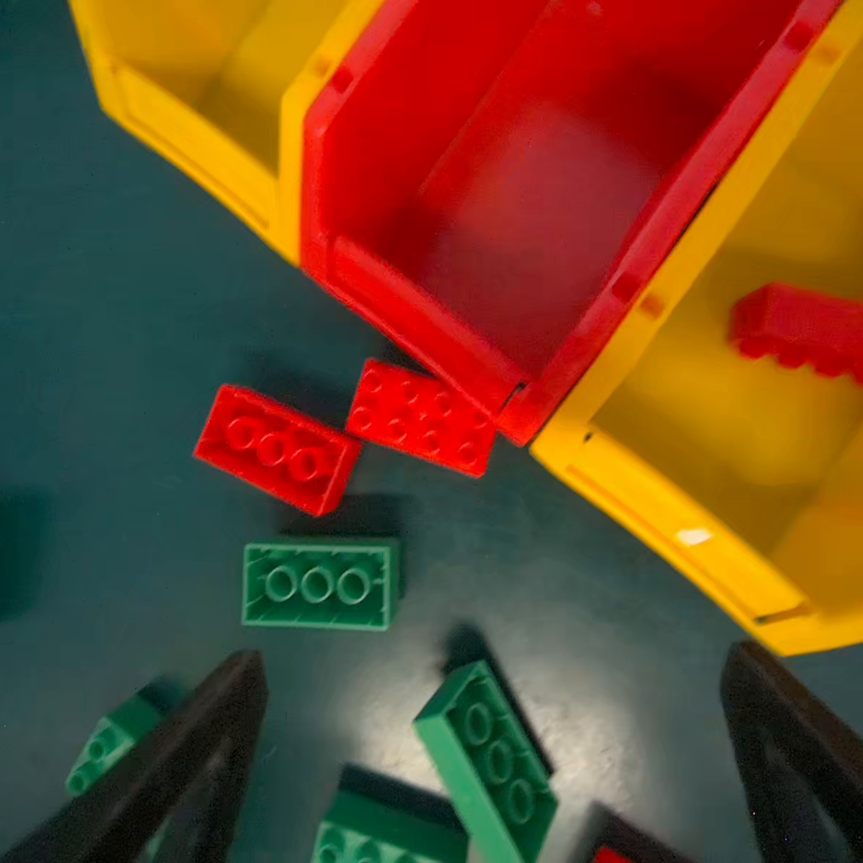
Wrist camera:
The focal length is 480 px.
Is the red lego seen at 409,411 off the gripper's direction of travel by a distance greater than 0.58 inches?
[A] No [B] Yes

B

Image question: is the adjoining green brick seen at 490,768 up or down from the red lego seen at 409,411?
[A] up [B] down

B

